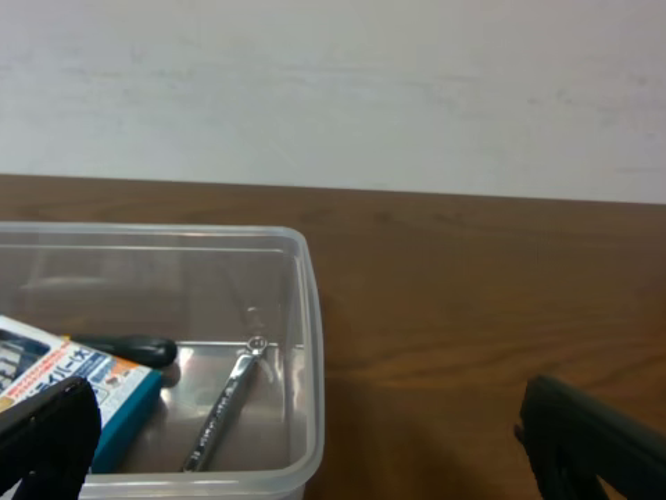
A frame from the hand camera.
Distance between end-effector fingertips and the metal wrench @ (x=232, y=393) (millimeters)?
About 227mm.
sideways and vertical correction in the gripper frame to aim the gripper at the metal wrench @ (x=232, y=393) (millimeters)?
48mm left, 147mm down.
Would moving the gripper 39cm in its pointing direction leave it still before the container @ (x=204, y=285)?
No.
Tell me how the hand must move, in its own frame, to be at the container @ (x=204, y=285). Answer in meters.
0.070m left, 0.085m down, 0.207m forward.
